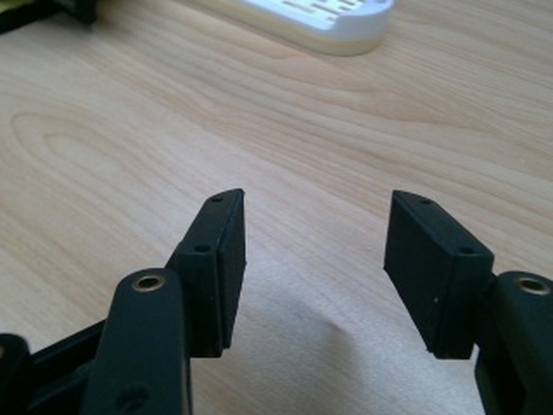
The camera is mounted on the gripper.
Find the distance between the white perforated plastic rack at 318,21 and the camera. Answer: It's roughly 8.5 inches from the lens.
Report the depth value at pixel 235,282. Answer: Close to 3.6 inches.
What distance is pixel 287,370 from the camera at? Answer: 4.6 inches, roughly.
